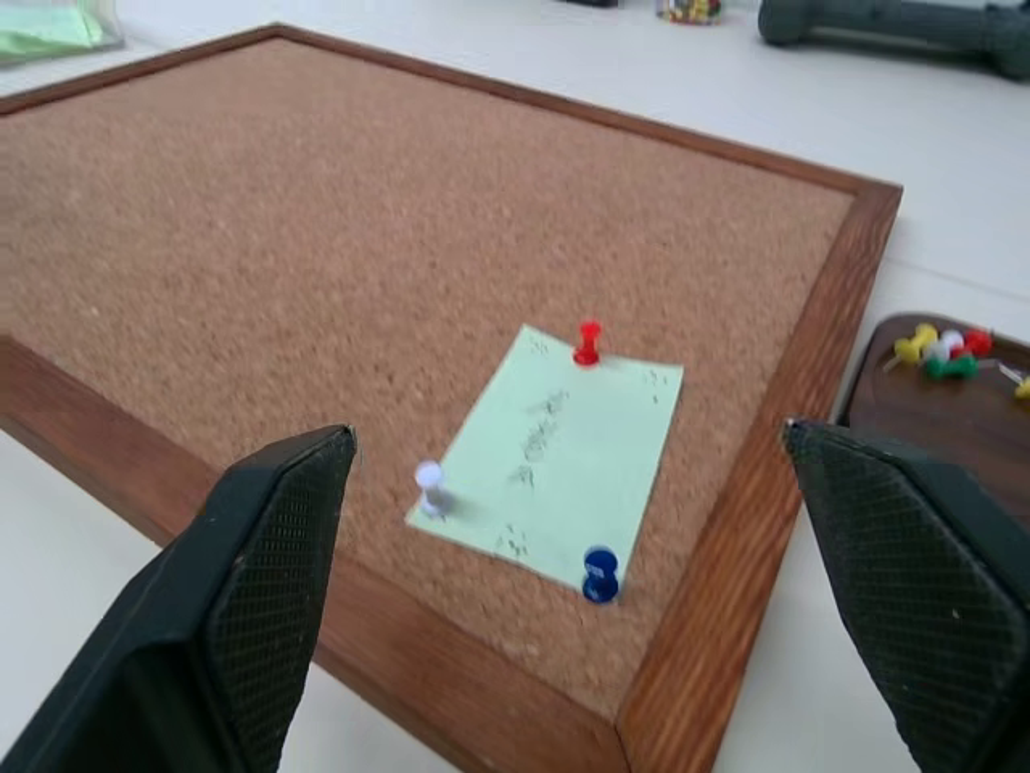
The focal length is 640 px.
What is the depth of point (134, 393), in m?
0.17
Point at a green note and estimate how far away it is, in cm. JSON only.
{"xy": [551, 446], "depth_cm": 16.3}
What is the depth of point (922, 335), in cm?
20.1
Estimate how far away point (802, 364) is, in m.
0.19
